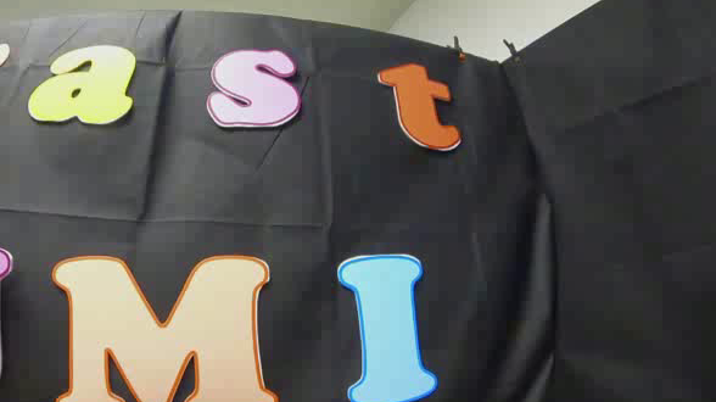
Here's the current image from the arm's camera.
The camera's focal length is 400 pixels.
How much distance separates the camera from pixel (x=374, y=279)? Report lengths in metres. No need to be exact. 0.66 m
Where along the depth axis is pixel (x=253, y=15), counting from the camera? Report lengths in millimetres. 890 mm
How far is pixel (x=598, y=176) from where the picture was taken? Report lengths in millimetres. 823 mm
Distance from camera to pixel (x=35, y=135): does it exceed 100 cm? no
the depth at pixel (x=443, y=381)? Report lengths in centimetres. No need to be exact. 62 cm
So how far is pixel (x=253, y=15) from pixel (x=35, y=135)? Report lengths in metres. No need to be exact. 0.64 m
